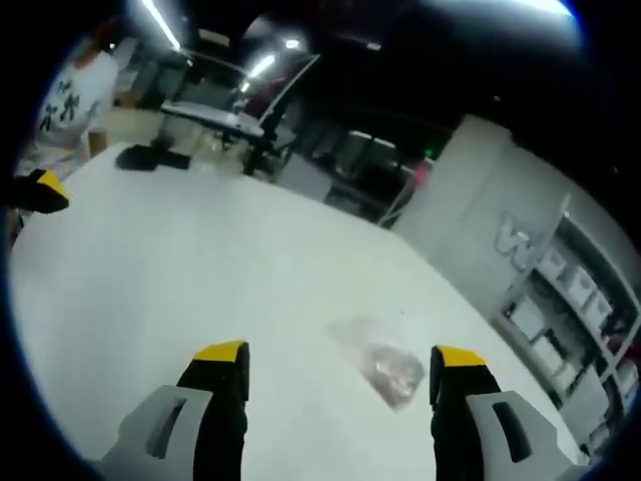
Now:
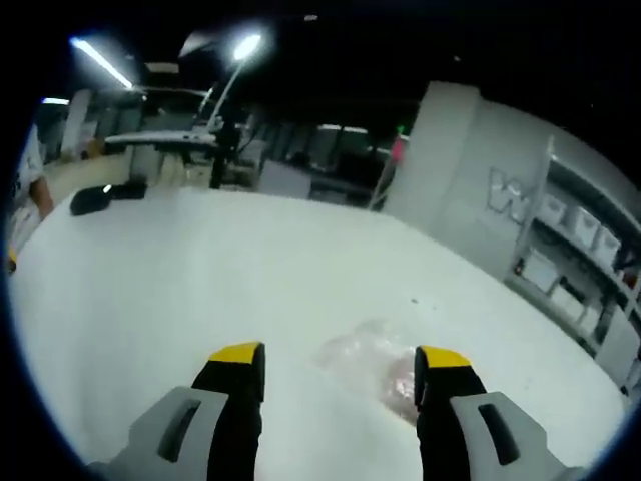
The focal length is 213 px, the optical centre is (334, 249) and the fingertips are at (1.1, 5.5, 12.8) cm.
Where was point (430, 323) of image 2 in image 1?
[413, 335]
